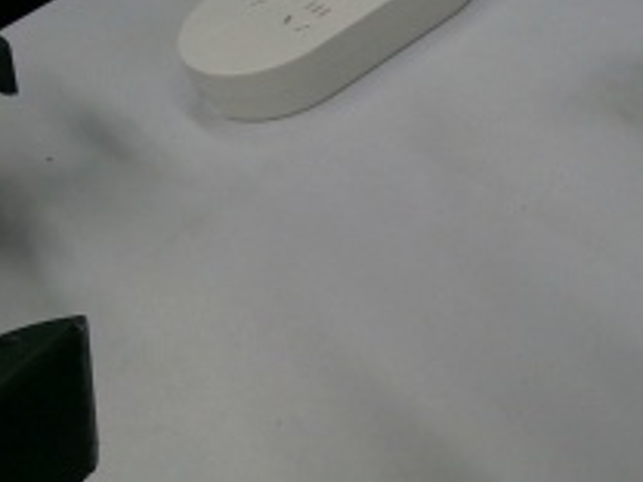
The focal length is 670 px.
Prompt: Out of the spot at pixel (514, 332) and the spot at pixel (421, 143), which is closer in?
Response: The spot at pixel (514, 332).

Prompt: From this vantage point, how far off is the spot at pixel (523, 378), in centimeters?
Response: 21.9 cm.

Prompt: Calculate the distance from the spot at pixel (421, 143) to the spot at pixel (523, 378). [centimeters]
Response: 12.9 cm.

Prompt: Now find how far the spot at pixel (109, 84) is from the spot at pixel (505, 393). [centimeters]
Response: 31.6 cm.

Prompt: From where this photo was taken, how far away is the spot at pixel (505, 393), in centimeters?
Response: 21.7 cm.

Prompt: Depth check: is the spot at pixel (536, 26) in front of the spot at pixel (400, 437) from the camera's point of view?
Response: No.

